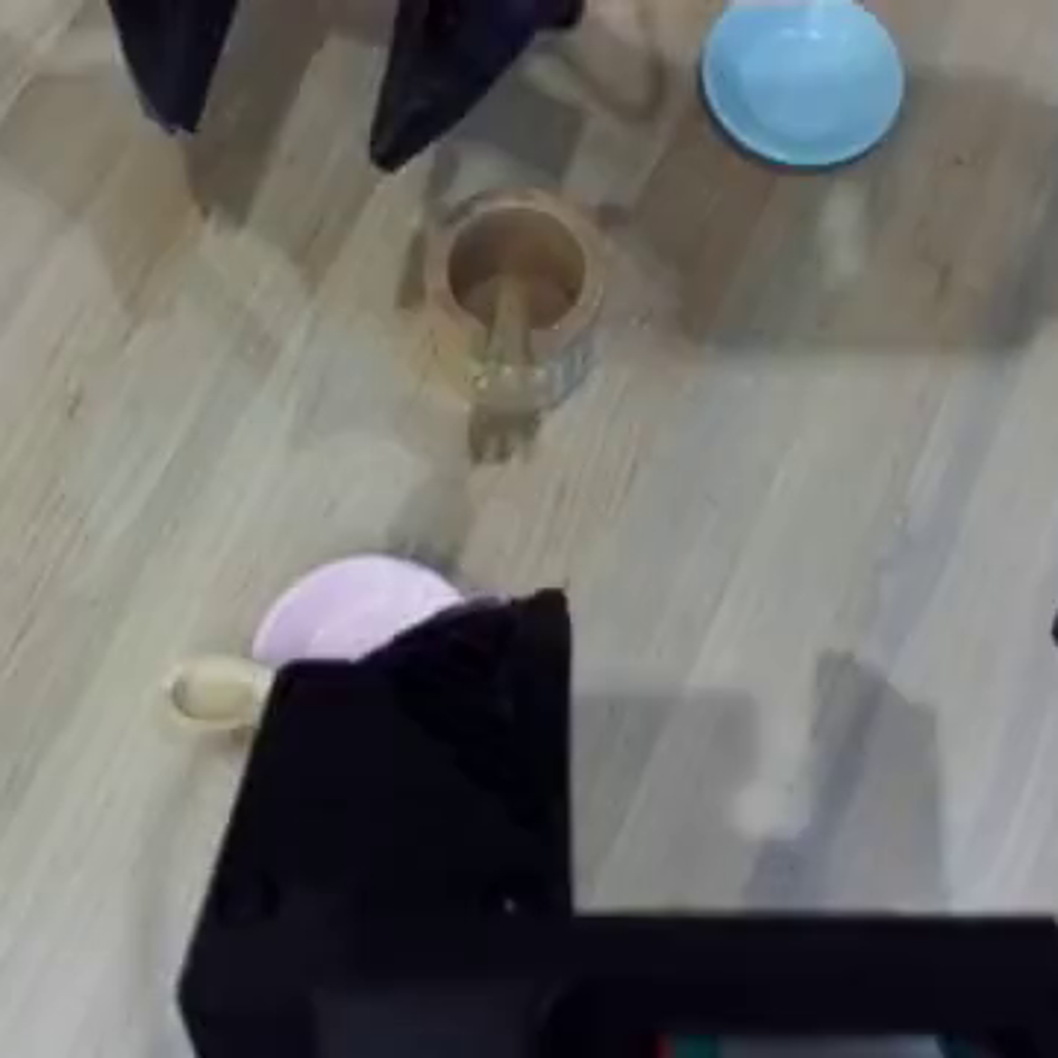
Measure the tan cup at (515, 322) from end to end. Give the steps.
Physical span ≈ 7.3 cm
Edge pixels: (515, 192), (515, 409)
Apparent span = 409 - 192 = 217 px
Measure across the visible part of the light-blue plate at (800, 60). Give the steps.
Physical span ≈ 7.8 cm
Edge pixels: (703, 83), (903, 83)
Apparent span = 903 - 703 = 200 px
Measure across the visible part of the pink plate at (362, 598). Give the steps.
Physical span ≈ 6.3 cm
Edge pixels: (253, 655), (427, 568)
Apparent span = √((427 - 253)² + (655 - 568)²) = 195 px
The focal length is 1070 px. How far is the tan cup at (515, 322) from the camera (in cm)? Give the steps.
Depth = focal length · physical span / apparent span = 1070 · 7.3 / 217 = 36.0 cm
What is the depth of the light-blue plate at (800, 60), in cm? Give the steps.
Depth = focal length · physical span / apparent span = 1070 · 7.8 / 200 = 41.7 cm
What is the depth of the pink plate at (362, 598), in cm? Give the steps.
Depth = focal length · physical span / apparent span = 1070 · 6.3 / 195 = 34.6 cm
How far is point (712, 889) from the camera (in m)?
0.36
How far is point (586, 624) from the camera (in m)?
0.37
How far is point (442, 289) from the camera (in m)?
0.34
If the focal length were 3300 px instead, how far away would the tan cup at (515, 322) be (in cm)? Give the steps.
Depth = focal length · physical span / apparent span = 3300 · 7.3 / 217 = 111.0 cm
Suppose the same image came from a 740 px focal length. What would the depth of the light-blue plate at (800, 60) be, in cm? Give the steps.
Depth = focal length · physical span / apparent span = 740 · 7.8 / 200 = 28.9 cm
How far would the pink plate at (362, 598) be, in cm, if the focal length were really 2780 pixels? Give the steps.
Depth = focal length · physical span / apparent span = 2780 · 6.3 / 195 = 89.8 cm
